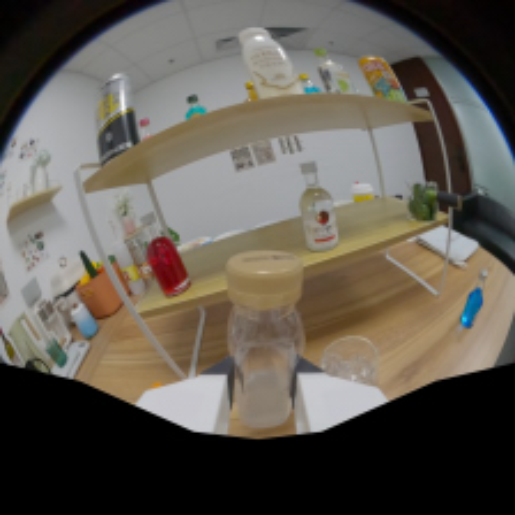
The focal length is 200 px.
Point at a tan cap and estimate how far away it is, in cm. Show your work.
Location: (258, 279)
Endpoints: (228, 280), (302, 280)
Size in pixels = 302 - 228 = 74 px
True size ≈ 3.1 cm
Depth = focal length * true size / size in pixels = 200 * 3.1 / 74 = 8.4 cm
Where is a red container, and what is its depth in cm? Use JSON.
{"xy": [164, 258], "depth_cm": 20.4}
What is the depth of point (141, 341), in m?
0.402
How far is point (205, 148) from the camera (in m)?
0.248
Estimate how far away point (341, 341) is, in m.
0.196
